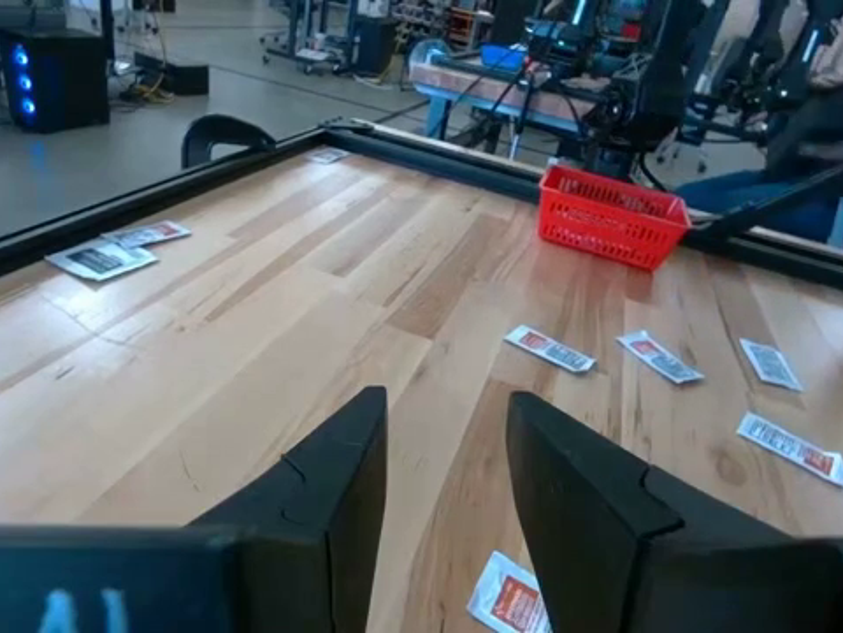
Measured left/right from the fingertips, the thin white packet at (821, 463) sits 25.4 cm to the right.
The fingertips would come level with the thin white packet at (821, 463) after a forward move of 21.3 cm.
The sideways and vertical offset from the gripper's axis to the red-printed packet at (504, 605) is 3.1 cm to the right and 13.8 cm down.
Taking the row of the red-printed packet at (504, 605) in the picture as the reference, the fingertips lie above it.
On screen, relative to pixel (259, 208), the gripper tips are lower.
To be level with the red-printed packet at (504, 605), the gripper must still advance 8.7 cm.
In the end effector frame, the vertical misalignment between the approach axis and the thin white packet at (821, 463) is 15.2 cm down.
